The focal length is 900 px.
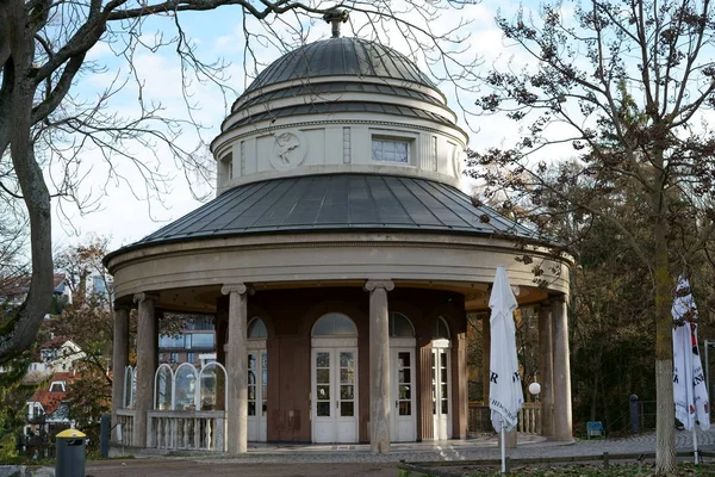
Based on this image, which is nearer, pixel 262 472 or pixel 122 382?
pixel 262 472

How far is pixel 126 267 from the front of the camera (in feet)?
80.0

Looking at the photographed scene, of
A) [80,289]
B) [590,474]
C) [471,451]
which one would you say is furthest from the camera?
[80,289]

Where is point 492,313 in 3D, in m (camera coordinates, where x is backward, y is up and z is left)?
(-16.00, -1.32, -2.40)

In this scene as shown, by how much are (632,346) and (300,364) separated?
1654 centimetres

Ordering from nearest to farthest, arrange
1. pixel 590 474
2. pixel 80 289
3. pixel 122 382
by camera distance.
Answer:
pixel 590 474 → pixel 122 382 → pixel 80 289

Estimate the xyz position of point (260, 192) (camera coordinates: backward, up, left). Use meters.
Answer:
(-25.23, 1.28, 2.71)

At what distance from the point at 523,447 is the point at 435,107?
10666mm

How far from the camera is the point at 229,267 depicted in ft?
70.7

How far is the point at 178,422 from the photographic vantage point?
21812 millimetres

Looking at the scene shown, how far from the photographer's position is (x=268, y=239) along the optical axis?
21.1m

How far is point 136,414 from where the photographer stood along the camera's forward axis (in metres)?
22.8

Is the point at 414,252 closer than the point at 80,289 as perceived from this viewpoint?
Yes

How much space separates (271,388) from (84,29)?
16.1m

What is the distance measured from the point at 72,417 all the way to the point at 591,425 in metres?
22.2

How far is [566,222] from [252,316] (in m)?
18.6

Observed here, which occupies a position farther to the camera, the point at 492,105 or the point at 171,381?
the point at 171,381

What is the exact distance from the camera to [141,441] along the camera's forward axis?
2252cm

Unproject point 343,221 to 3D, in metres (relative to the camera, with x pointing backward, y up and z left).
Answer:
(-21.53, 0.41, 0.33)

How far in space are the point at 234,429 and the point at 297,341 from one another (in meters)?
4.14

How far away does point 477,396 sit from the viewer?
1785 inches

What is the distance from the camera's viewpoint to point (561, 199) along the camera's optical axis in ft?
53.7

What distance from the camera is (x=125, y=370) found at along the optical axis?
25.1 m
